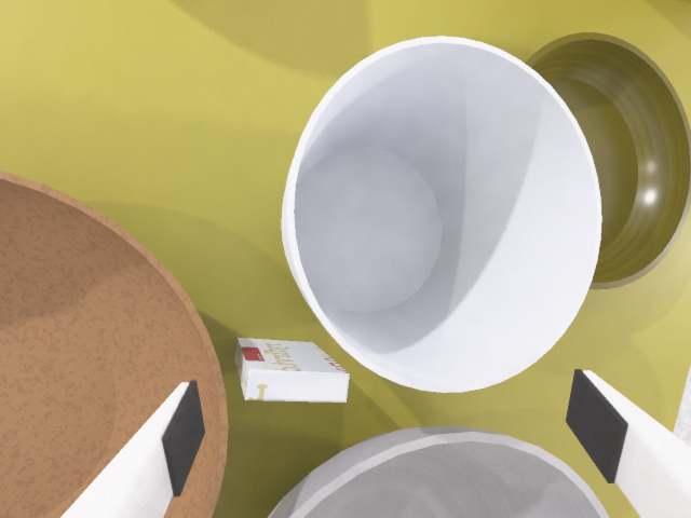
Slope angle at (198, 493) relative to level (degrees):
65
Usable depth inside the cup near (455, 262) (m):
0.074
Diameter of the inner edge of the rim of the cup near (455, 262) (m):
0.091
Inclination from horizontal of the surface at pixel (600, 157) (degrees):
0
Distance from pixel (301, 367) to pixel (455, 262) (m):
0.084
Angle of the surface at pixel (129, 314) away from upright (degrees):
59
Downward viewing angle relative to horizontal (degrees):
73
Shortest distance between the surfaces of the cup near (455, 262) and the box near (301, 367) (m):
0.008
